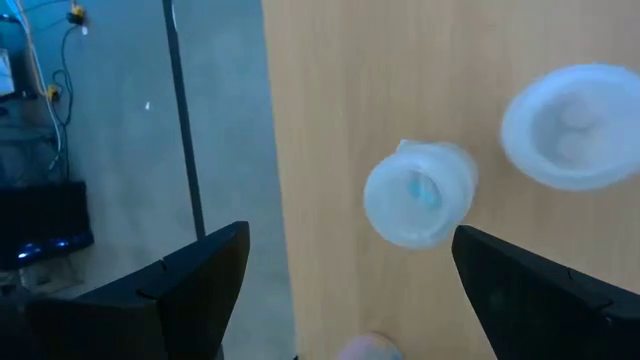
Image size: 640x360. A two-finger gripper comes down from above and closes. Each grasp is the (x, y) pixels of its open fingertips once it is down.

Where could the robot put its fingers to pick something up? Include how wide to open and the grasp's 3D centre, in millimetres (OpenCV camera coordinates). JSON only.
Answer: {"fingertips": [[378, 136], [480, 234]], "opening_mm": 53, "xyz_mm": [40, 0, 124]}

